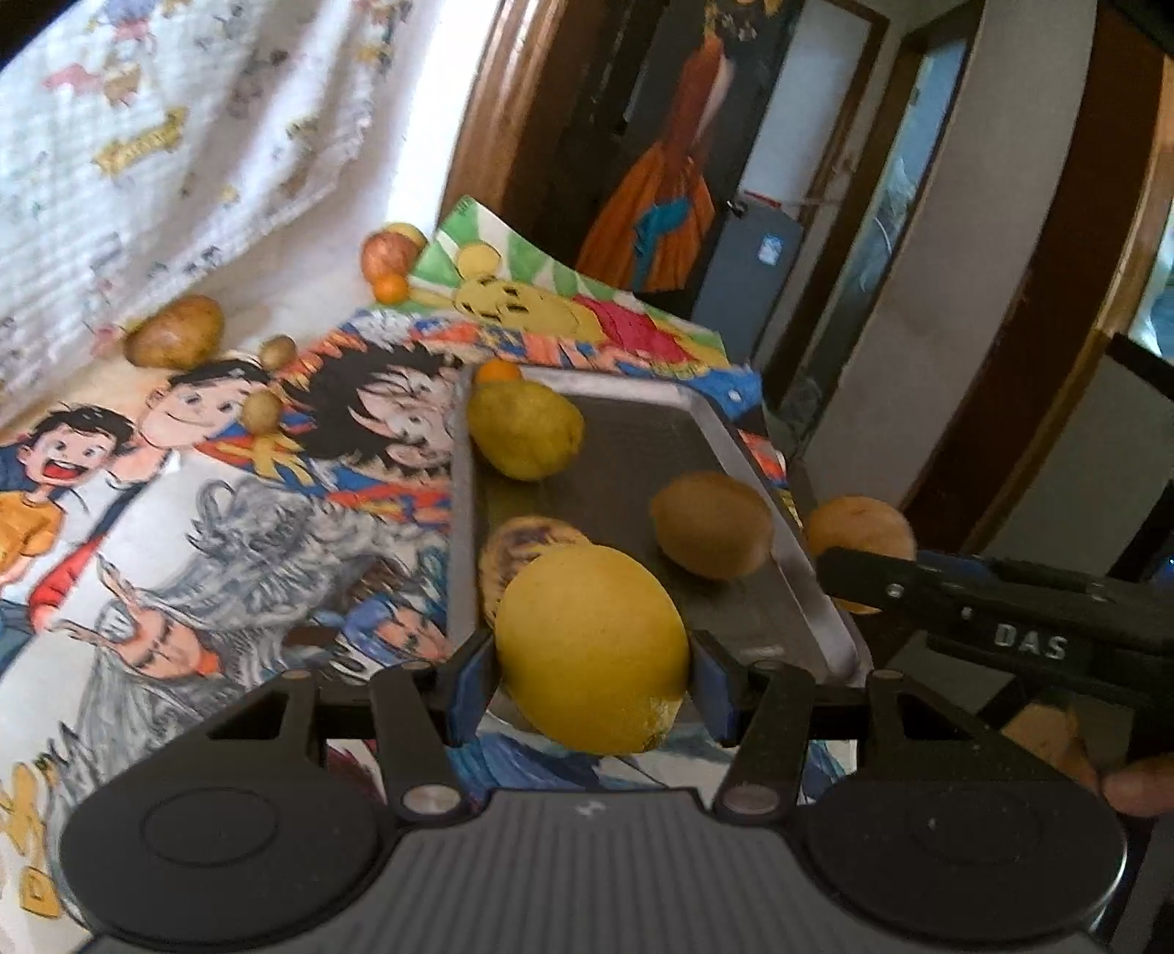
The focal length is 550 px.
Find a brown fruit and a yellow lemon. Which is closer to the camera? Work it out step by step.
Brown fruit: pixel (712, 523), depth ≈ 26.5 cm
Yellow lemon: pixel (593, 649), depth ≈ 12.7 cm
Depths: 12.7 < 26.5
Closer to the camera: yellow lemon
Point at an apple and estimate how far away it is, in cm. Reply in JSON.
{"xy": [384, 255], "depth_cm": 49.1}
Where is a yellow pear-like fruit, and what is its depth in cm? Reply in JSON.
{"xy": [525, 428], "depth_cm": 28.4}
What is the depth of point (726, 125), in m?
1.049
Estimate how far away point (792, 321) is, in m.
2.304
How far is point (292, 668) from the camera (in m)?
0.169
